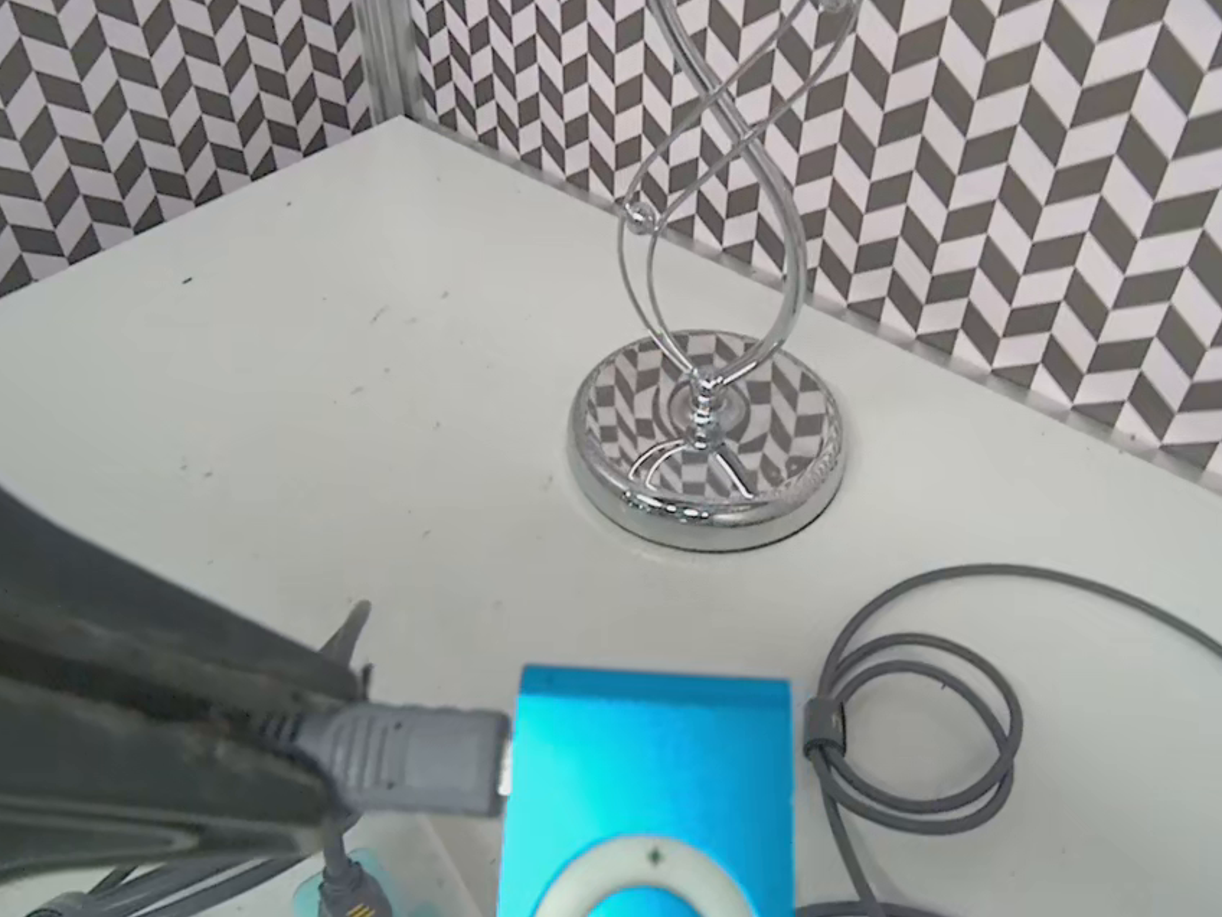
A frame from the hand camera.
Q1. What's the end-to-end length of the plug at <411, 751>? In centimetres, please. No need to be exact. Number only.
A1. 2

